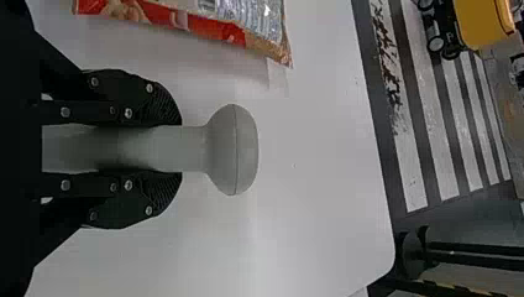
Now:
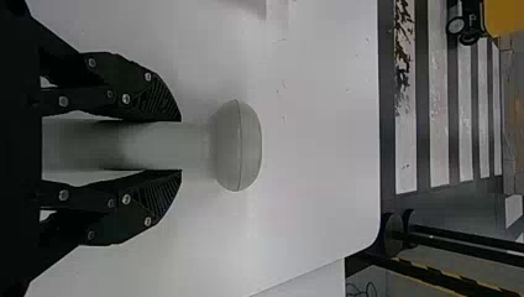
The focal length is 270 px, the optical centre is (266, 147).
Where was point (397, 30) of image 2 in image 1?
[381, 55]
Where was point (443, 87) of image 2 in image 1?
[435, 101]
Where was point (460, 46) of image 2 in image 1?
[443, 61]
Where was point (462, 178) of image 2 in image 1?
[472, 188]
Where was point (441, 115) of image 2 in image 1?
[439, 128]
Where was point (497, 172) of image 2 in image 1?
[506, 177]
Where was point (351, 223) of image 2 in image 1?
[367, 251]
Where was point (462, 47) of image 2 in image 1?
[446, 62]
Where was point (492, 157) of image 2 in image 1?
[498, 163]
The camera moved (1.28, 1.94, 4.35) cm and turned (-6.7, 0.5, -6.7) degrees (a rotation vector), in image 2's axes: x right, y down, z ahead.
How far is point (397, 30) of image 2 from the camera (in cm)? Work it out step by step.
Same point in image 1: (381, 55)
Lens distortion: small
Without the rotation = (381, 55) rotated by (6.7, -0.5, 6.7) degrees = (396, 34)
Disparity in y = 34 − 30 = 4 px, too small to triangulate
Depth ≈ 217.5 cm
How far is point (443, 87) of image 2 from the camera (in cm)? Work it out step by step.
Same point in image 1: (435, 101)
Lens distortion: small
Without the rotation = (435, 101) rotated by (6.7, -0.5, 6.7) degrees = (442, 89)
Disparity in y = 89 − 87 = 2 px, too small to triangulate
Depth ≈ 283.5 cm
